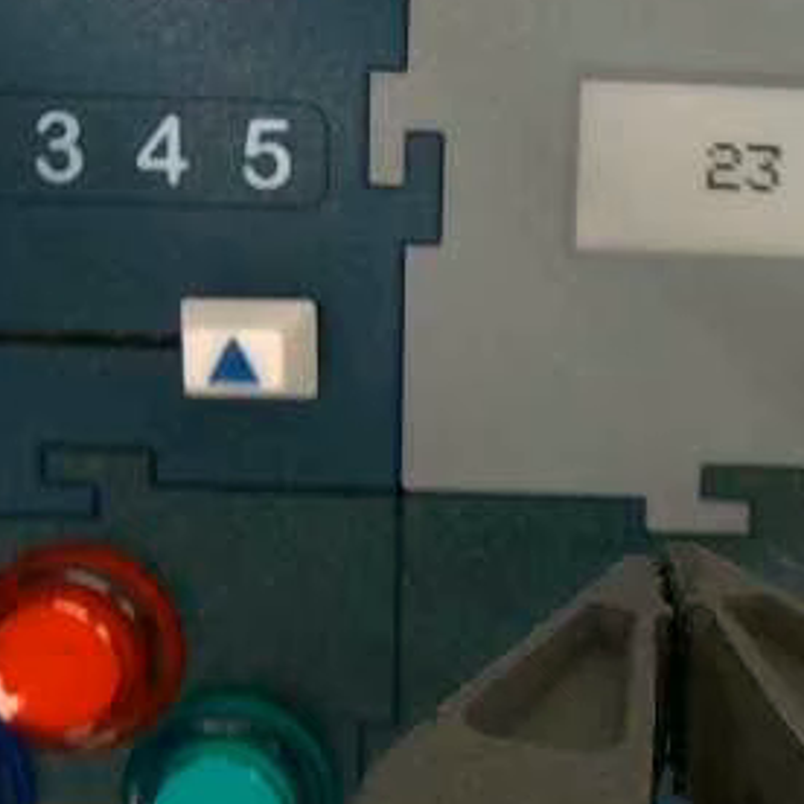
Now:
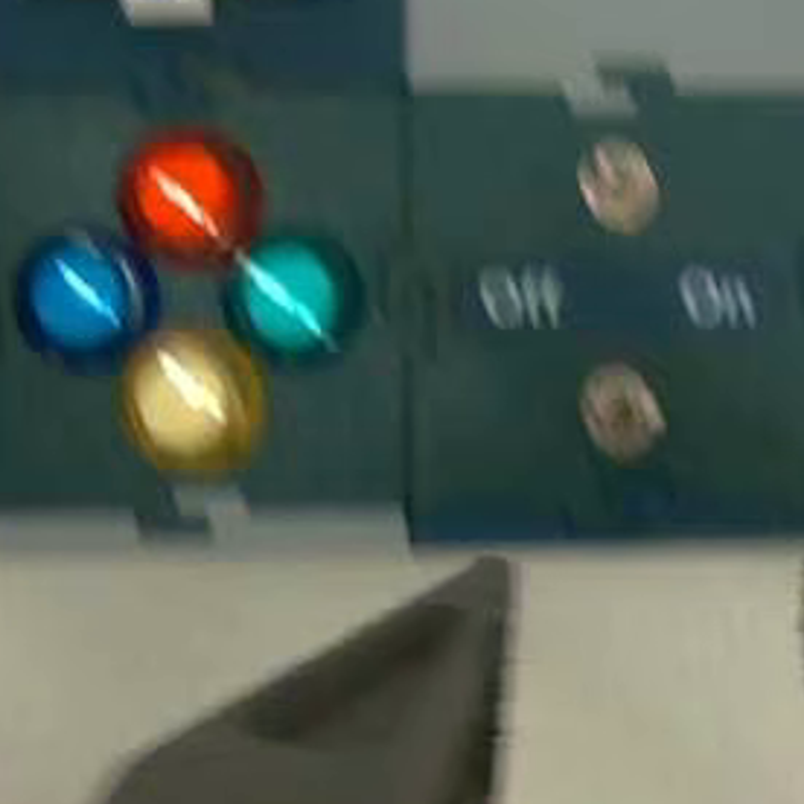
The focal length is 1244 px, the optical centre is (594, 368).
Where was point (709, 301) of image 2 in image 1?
out of view
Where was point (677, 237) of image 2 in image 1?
hidden
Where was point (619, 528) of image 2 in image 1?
out of view
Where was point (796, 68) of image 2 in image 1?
out of view
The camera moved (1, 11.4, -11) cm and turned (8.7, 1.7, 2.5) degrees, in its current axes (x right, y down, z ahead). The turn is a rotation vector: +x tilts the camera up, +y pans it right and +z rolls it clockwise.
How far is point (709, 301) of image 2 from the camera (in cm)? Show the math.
In image 1: out of view, so can't triangulate
Estimated depth: about 29.7 cm
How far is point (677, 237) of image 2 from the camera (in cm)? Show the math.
In image 1: hidden, so can't triangulate
Estimated depth: about 29.6 cm
